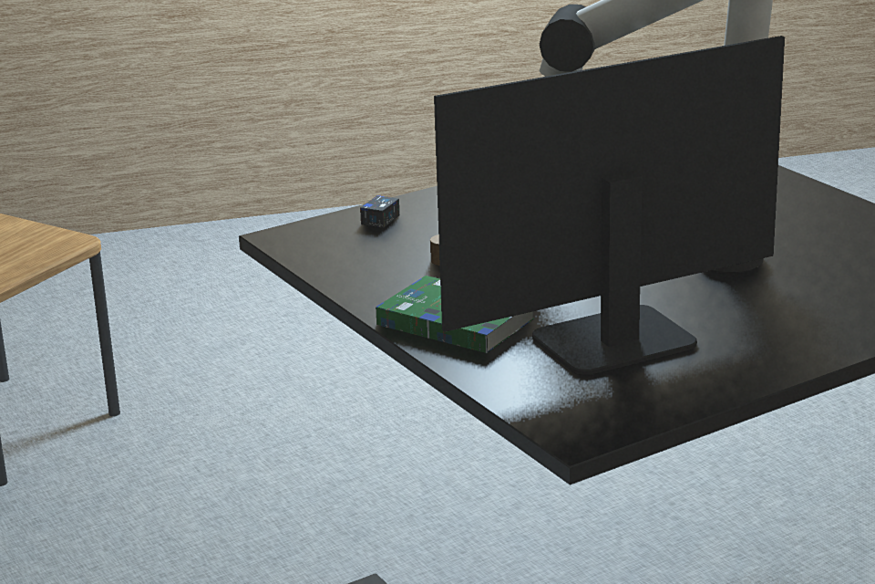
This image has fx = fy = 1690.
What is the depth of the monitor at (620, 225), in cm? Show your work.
Real span ≈ 45.5 cm
Opposite edges: (593, 69), (644, 361)
Span in the image = √((644 - 593)² + (361 - 69)²) = 296 px
Distance = focal length · real span / span in the image = 1690 · 45.5 / 296 = 259.8 cm
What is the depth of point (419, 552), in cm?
354.2
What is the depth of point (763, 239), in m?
2.70
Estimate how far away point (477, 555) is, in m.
3.53
